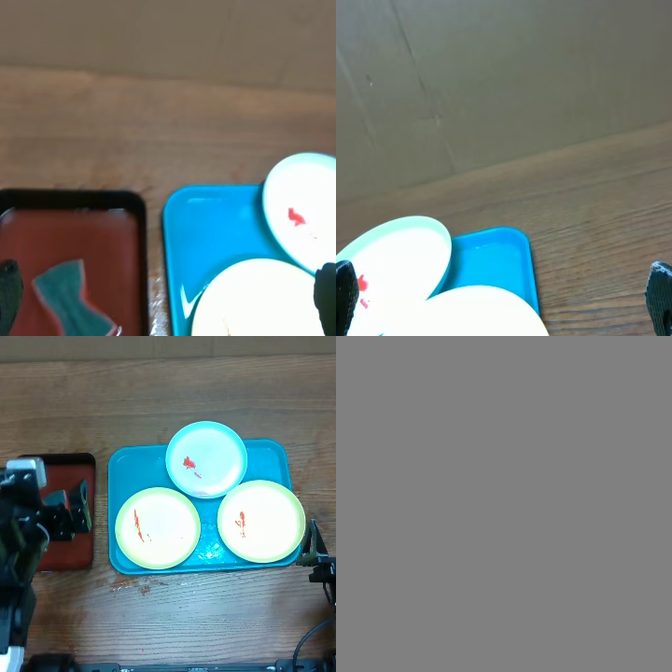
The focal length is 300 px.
gap fingertips the light blue plate @ (396,256) (inches) ... 14.4
